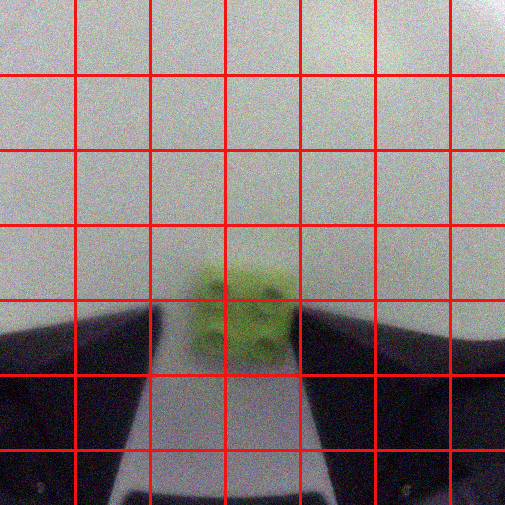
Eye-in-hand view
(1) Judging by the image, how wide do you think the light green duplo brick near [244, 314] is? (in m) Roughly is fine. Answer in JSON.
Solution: {"result_m": 0.03}
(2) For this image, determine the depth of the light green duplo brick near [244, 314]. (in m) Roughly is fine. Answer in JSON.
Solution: {"result_m": 0.10}
